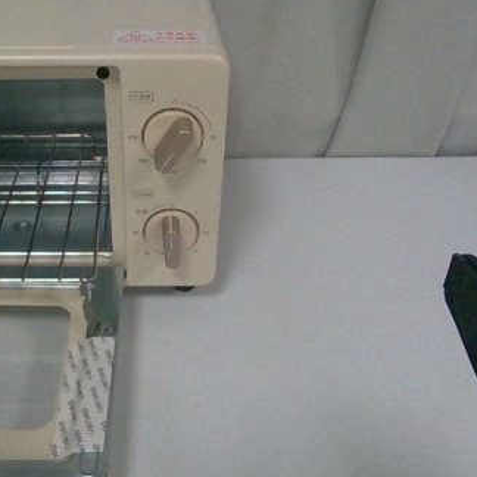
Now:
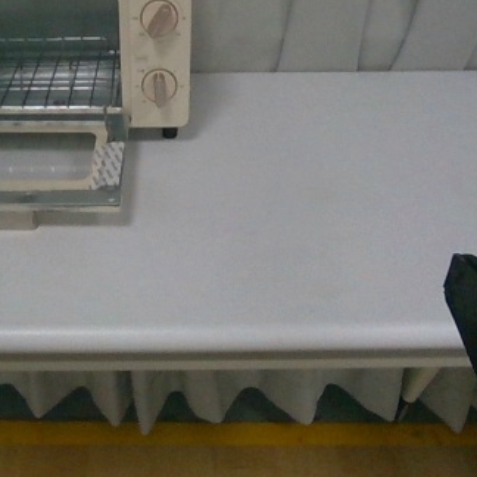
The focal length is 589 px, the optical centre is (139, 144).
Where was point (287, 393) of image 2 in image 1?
hidden
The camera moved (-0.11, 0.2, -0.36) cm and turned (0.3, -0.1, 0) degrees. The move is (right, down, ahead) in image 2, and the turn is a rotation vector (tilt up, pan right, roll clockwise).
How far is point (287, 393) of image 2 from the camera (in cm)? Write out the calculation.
Same point in image 1: hidden, so can't triangulate
Depth by eye: about 95.1 cm
